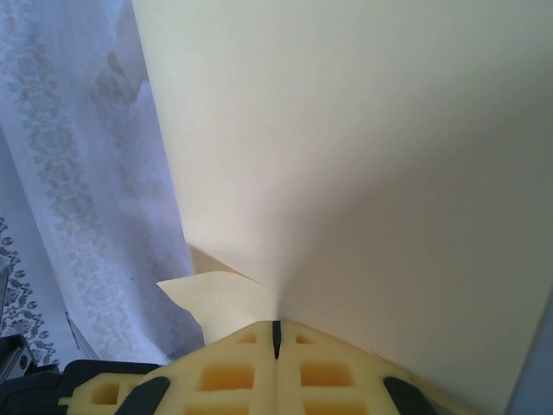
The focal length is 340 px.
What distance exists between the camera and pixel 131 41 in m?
0.111

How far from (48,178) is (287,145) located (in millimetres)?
327

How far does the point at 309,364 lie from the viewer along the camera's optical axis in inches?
2.76

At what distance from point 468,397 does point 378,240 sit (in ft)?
0.101

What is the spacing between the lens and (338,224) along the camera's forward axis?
67 millimetres

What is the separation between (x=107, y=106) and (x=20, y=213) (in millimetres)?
543

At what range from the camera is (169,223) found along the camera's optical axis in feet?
0.435

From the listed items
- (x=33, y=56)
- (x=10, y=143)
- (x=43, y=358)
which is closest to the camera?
(x=33, y=56)

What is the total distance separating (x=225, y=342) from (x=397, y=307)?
3.9 centimetres

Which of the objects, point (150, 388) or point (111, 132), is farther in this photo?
point (111, 132)

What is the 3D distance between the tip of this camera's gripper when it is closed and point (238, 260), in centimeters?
2.5

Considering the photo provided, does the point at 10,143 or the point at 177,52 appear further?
the point at 10,143

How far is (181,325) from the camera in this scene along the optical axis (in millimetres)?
159

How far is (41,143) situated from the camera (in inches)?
11.49

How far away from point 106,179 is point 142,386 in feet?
0.467

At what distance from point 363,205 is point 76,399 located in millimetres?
133

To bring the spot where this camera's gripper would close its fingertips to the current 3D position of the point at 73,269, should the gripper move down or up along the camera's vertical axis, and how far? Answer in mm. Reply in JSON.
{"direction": "down", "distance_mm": 28}

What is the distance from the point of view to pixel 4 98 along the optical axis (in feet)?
1.249

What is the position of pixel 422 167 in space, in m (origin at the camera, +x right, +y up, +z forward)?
(0.022, 0.007, 0.051)

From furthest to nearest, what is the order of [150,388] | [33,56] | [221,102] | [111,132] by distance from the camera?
[33,56]
[111,132]
[221,102]
[150,388]

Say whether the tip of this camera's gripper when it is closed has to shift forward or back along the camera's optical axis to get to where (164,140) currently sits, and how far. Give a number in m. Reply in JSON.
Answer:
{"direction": "forward", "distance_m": 0.020}

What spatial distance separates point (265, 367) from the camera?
67 mm

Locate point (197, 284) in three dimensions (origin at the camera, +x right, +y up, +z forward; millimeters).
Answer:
(-27, -25, 117)

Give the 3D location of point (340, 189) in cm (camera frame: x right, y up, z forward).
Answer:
(1.2, 0.4, 6.4)

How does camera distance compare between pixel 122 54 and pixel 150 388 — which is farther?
pixel 122 54

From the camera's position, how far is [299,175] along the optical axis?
0.234ft

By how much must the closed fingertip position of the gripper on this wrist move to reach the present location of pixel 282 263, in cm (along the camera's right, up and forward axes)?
(0.1, 2.2, -0.8)
